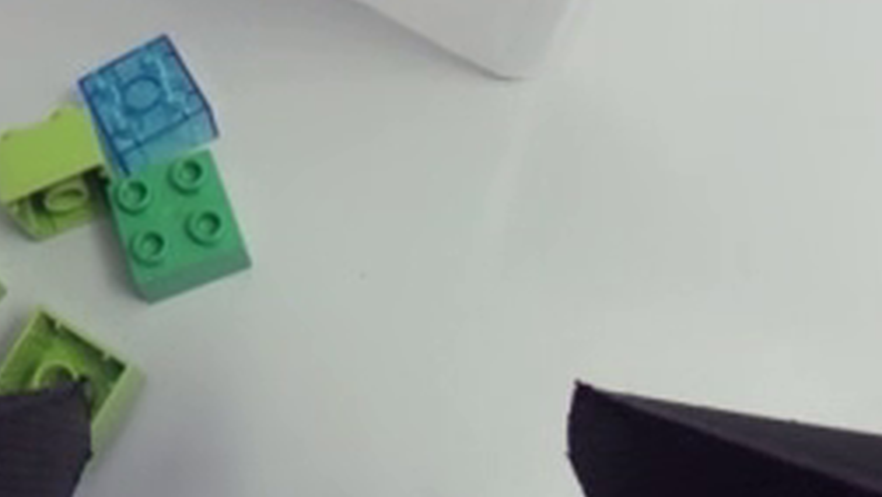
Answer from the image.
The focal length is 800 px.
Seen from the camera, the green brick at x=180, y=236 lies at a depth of 21.2 cm.
